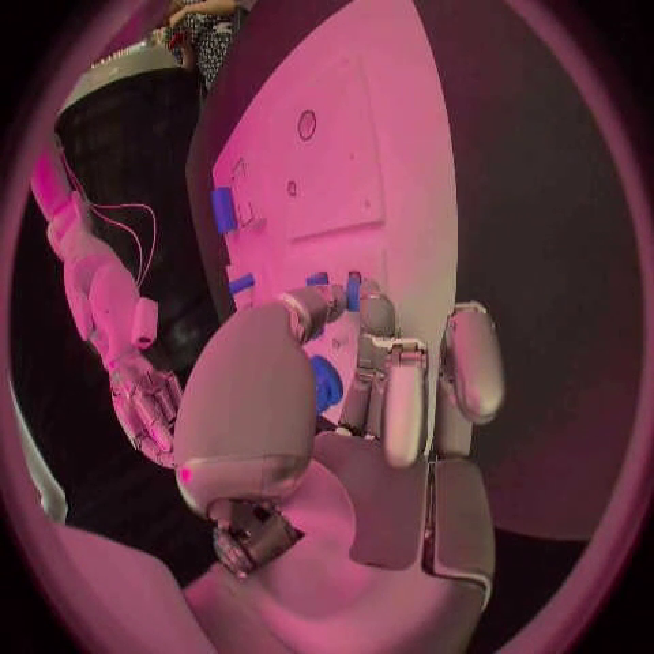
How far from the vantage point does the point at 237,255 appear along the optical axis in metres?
0.282

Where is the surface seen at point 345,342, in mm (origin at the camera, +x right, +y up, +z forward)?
(17, -11, 190)

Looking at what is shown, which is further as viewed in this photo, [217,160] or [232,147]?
[217,160]

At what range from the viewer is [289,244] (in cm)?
18.8

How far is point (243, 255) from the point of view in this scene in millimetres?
268

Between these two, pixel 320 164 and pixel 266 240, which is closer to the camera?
pixel 320 164

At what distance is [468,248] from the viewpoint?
0.286 ft

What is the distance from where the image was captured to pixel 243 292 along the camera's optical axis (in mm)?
309

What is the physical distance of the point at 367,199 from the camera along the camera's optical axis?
0.377ft

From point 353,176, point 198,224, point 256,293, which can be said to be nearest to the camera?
point 353,176

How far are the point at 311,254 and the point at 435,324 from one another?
121 millimetres

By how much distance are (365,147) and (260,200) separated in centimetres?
13.7

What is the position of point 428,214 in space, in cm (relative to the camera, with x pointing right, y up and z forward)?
(6.1, 5.6, 9.5)

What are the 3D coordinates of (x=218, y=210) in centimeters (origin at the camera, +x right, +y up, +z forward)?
(-16.5, 14.2, 22.7)

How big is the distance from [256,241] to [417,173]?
0.682 ft

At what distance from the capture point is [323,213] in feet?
0.464

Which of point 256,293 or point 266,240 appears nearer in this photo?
point 266,240

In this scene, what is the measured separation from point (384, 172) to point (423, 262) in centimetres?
5.4

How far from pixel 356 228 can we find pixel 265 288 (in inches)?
6.46

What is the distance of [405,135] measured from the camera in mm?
83

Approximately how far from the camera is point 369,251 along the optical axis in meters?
0.132

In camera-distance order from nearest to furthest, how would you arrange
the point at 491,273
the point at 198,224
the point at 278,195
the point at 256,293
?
the point at 491,273 → the point at 278,195 → the point at 256,293 → the point at 198,224

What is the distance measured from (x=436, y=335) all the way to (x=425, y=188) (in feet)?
0.260
